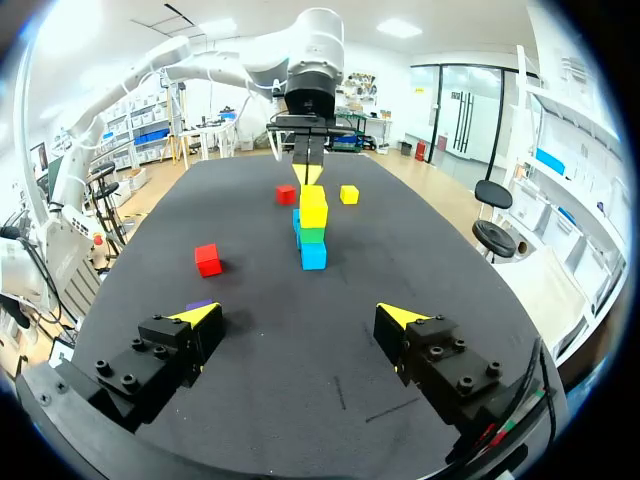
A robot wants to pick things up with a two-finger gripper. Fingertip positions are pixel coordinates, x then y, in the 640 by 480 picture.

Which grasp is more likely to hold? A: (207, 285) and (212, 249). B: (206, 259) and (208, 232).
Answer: A

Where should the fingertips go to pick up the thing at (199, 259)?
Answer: [[192, 269], [228, 261]]

